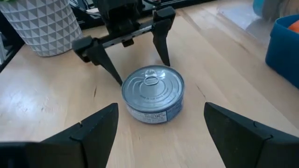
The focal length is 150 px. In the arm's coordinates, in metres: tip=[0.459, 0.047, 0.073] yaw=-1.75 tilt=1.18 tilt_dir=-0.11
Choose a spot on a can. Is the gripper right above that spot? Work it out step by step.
Can: at (153, 93)
Going straight down, the gripper lands at: (170, 156)
Error right in the picture ≈ -0.013 m
Error up in the picture ≈ 0.062 m
Picture right, in the arm's axes = (cos(yaw), sin(yaw)) = (cos(-1.75), sin(-1.75)) = (-0.178, -0.984)
Picture up, in the arm's axes = (-sin(yaw), cos(yaw)) = (0.984, -0.178)
Move = error right × picture right + error up × picture up = -0.013 × (-0.178, -0.984) + 0.062 × (0.984, -0.178) = (0.063, 0.002) m
Target = tip + move = (0.459, 0.047) + (0.063, 0.002) = (0.522, 0.049) m
Length of the move = √(0.063² + 0.002²) = 0.063 m
Lined up (within 0.02 m)? 0.063 ≥ 0.02, so no
